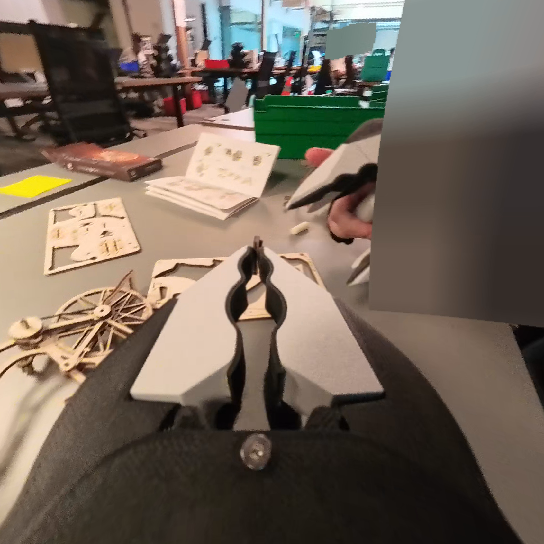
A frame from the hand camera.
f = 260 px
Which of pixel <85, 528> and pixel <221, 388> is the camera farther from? Pixel <221, 388>
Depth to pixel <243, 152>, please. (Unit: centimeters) 43.5 centimetres
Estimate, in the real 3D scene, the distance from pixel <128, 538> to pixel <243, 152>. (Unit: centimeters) 46.6 centimetres
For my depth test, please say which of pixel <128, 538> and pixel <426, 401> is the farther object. Pixel <426, 401>
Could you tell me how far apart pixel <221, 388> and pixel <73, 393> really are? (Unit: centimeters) 15.8 centimetres
